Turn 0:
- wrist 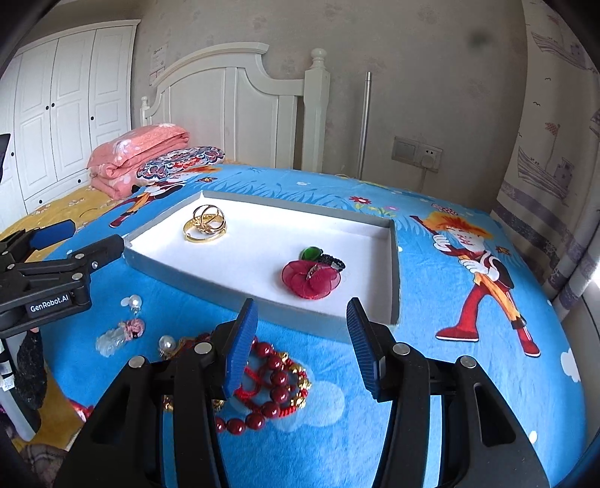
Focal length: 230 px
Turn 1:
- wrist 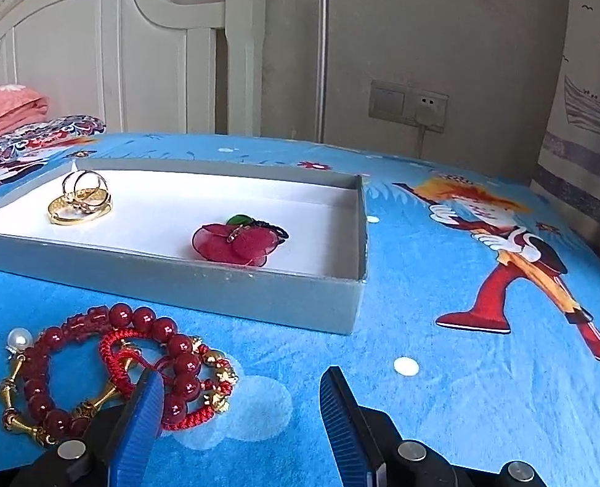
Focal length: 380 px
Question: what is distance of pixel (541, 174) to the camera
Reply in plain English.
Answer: The camera sees pixel (541, 174) at a depth of 0.543m.

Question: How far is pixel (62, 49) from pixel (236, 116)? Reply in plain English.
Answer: As the crow flies, pixel (62, 49) to pixel (236, 116) is 0.721m.

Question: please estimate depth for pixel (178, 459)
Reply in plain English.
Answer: Measured from the camera, pixel (178, 459) is 0.115m away.

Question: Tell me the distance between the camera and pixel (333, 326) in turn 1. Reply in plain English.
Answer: The depth at pixel (333, 326) in turn 1 is 0.184m.

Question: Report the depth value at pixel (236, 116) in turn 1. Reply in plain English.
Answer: The distance between the lens and pixel (236, 116) in turn 1 is 0.874m.

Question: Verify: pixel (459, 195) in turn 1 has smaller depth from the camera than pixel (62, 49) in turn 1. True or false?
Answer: True.

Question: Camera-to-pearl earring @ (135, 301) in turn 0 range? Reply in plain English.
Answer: From the lens, the pearl earring @ (135, 301) in turn 0 is about 0.170m away.

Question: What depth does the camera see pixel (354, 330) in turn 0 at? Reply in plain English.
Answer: Looking through the camera, pixel (354, 330) in turn 0 is about 0.101m away.

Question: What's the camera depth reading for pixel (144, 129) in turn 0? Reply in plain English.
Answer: Pixel (144, 129) in turn 0 is at a depth of 0.947m.

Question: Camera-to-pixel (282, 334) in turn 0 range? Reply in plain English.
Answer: The distance from the camera to pixel (282, 334) in turn 0 is 0.172m.

